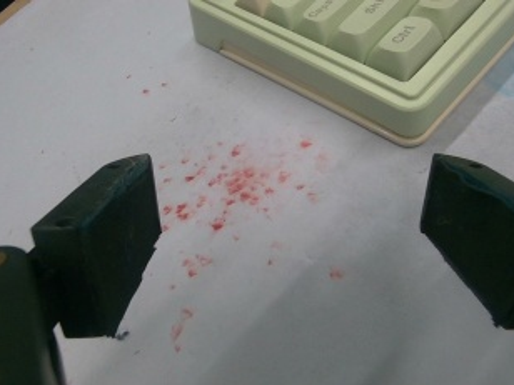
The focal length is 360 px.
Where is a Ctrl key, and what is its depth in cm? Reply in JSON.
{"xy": [408, 45], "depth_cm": 12.3}
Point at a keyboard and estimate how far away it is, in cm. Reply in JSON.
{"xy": [386, 59], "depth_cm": 12.7}
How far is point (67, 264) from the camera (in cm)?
7.0
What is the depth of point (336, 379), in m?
0.11
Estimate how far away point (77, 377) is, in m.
0.13
